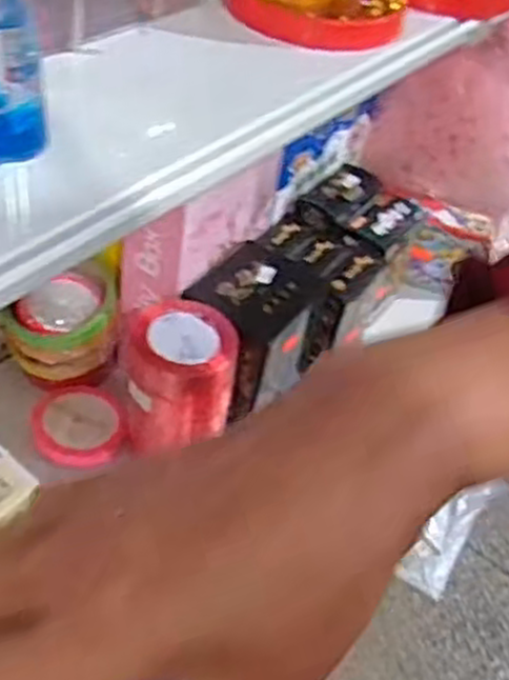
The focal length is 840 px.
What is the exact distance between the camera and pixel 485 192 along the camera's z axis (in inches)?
36.23

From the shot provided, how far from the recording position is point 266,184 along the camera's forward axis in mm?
765

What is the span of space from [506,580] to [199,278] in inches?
48.12

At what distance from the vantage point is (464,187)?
2.982 feet

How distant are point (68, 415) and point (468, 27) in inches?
17.91

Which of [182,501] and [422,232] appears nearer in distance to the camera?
[182,501]

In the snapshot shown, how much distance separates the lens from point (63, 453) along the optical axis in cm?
70.2

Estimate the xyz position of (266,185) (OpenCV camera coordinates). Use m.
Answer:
(0.011, -0.141, 0.765)

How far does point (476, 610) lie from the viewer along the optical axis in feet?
5.35

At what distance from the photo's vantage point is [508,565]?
5.611 feet

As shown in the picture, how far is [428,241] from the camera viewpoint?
0.88 m

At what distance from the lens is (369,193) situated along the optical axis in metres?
0.84

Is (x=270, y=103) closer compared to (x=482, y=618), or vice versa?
(x=270, y=103)

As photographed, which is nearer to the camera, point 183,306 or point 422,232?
point 183,306

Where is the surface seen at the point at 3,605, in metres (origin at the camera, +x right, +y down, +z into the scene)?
(-0.067, 0.071, 0.224)

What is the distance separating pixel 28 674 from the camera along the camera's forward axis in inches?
8.04

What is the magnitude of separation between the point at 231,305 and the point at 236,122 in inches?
12.60

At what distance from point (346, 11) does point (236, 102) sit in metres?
0.10

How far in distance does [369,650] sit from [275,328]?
996 millimetres

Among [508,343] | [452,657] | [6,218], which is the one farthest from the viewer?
[452,657]

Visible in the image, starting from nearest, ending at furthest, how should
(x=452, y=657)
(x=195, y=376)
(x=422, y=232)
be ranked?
(x=195, y=376) < (x=422, y=232) < (x=452, y=657)

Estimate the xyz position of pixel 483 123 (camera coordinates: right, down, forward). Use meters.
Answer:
(0.229, -0.217, 0.847)

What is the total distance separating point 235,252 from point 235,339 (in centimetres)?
11.4
